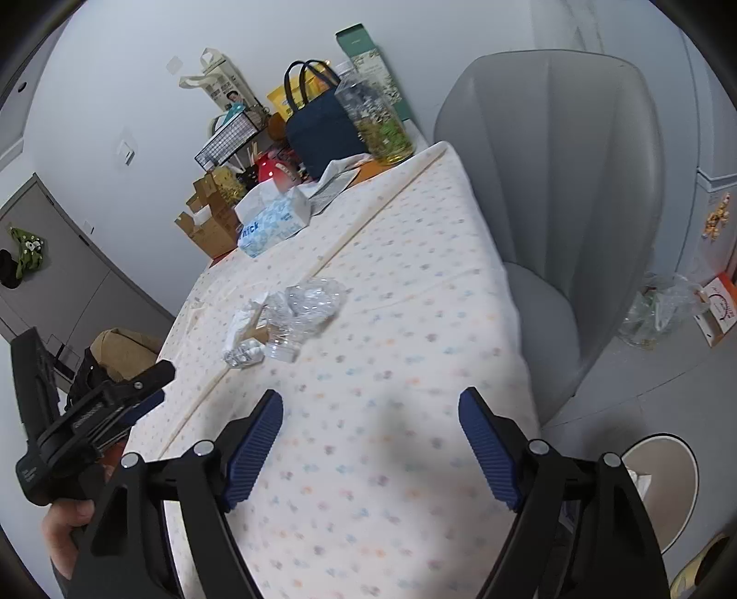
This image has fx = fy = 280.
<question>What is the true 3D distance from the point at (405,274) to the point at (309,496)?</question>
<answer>23.0 cm</answer>
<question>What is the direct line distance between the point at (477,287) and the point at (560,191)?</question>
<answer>32.2 cm</answer>
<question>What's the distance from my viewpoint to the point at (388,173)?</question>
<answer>40.3 cm</answer>
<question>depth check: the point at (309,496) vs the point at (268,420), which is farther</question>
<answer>the point at (309,496)</answer>
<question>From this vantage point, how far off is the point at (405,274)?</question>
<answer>29.2 cm</answer>
